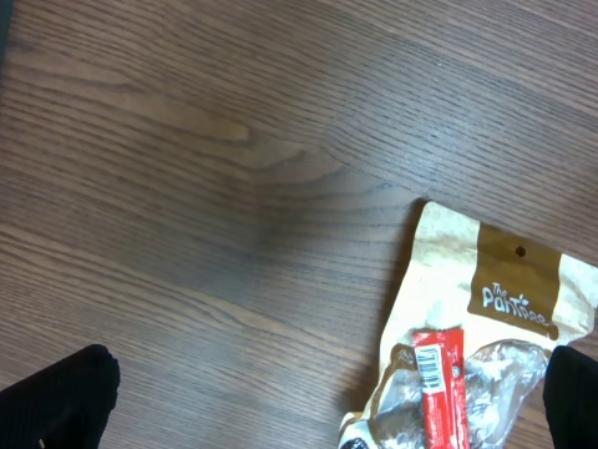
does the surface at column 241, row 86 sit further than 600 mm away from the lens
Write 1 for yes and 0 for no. 0
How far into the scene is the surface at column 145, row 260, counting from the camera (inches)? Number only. 11.8
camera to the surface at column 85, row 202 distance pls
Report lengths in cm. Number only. 29.3
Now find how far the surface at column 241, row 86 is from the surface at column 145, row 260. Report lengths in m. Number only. 0.140
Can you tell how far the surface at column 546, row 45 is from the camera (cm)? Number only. 25.4
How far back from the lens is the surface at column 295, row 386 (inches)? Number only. 12.3
